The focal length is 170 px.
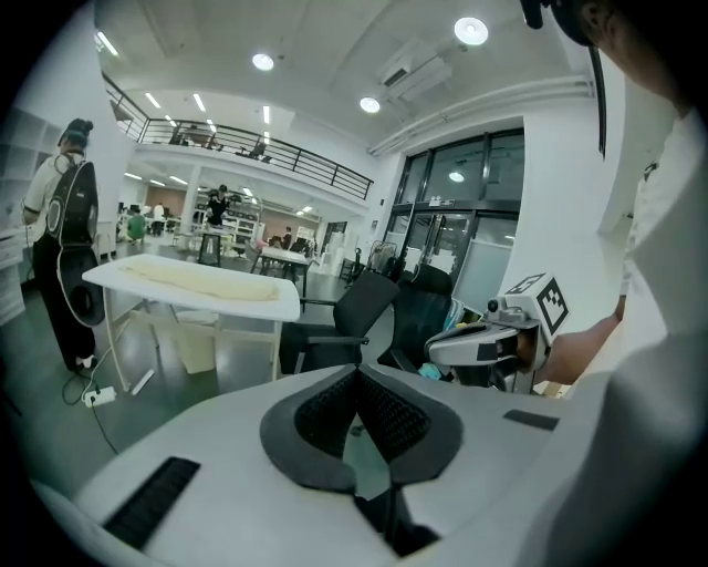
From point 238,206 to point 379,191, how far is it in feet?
14.345

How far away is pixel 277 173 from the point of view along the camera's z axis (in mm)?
4008

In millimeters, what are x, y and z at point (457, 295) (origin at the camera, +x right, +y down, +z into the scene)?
(1969, 248, 2928)

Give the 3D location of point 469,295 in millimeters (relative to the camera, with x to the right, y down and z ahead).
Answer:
(2100, 237, 2721)

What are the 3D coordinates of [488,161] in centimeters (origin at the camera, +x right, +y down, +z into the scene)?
(275.3, -250.7, 244.8)

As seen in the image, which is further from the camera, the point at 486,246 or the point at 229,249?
the point at 229,249

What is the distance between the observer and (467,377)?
0.167 m

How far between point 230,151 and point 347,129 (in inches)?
152.26

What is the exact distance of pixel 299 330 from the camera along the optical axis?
45.13 inches

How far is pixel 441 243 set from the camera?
3307 millimetres

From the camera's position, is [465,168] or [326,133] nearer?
[465,168]

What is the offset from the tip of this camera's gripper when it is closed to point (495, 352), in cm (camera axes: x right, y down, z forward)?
(13.8, 2.0, 2.7)

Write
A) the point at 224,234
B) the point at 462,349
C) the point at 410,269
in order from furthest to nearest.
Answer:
the point at 410,269, the point at 224,234, the point at 462,349

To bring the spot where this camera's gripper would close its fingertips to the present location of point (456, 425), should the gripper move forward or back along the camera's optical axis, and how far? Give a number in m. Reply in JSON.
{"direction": "back", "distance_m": 0.027}

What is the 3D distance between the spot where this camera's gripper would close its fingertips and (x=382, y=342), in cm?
245.1

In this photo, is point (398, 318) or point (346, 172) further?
point (346, 172)

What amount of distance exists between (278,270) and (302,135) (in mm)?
4767

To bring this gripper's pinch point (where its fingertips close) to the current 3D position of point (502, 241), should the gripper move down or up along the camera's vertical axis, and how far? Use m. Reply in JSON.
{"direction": "up", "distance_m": 0.748}

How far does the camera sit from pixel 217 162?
10.566 ft

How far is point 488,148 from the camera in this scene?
7.857ft

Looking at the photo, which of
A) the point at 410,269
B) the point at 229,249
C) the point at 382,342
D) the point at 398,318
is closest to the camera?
the point at 398,318

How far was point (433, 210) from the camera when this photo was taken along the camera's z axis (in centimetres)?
355.4

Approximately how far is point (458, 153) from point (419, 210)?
1824mm

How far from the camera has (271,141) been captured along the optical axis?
390.5 centimetres

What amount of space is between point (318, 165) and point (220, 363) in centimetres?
572.0

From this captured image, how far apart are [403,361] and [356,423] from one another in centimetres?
67.5

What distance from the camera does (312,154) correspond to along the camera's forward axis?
438.4 cm
